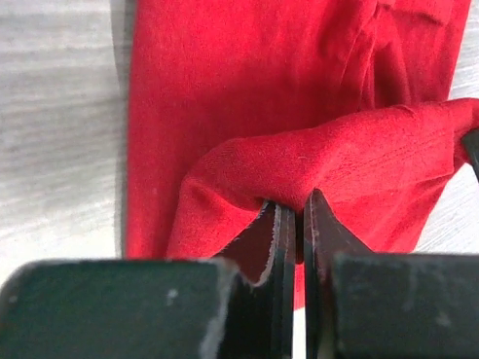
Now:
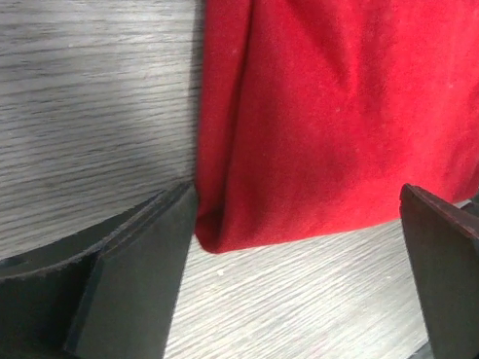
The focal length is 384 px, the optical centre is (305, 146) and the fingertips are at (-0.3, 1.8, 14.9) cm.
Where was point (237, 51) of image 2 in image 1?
[156, 193]
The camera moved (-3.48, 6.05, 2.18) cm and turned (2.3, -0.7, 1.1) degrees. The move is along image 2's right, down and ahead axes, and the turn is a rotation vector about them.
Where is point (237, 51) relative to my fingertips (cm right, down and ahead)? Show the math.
Match in image 1: (156, 193)
Lens distortion: small
With the camera's turn undone = (156, 193) rotated by (-2.3, 0.7, -1.1) degrees = (162, 211)
Disparity in y = 211 − 51 = 160 px
Pixels from centre = 211 − 146 = 65 px
Depth = (focal length × move down − pixels from centre × move ahead) ÷ disparity = (384 × 6.05 − 65 × 2.18) ÷ 160 = (2323.2 − 141.7) ÷ 160 = 2181.5 ÷ 160 = 13.6 cm
Right of the camera = (x − centre x) × depth ÷ focal length = (237 − 305) × 13.6 ÷ 384 = -2.4 cm
Down from the camera = (y − centre y) × depth ÷ focal length = (51 − 146) × 13.6 ÷ 384 = -3.4 cm
Offset = (right, down, depth) − fingertips = (-2.4, -3.4, 13.6) − (-0.3, 1.8, 14.9) = (-2.1, -5.2, -1.3) cm
Would the fingertips close on that exact spot? no
